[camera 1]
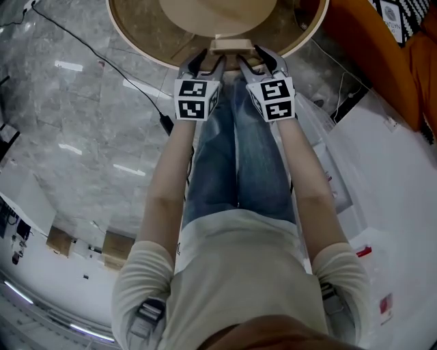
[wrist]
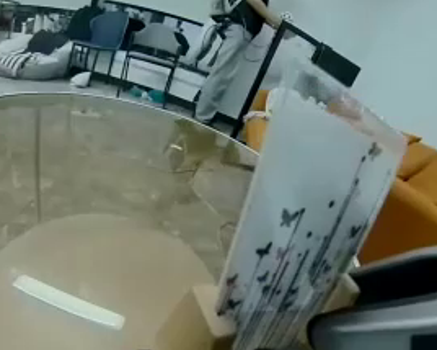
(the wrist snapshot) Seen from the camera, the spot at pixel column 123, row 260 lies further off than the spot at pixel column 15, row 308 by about 0.171 meters.
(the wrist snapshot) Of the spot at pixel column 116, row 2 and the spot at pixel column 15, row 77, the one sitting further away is the spot at pixel column 116, row 2.
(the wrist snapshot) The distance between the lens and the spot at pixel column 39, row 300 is 0.308 meters.
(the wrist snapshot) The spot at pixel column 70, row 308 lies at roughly 0.324 meters from the camera.
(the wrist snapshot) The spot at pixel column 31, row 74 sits 1.888 meters from the camera.
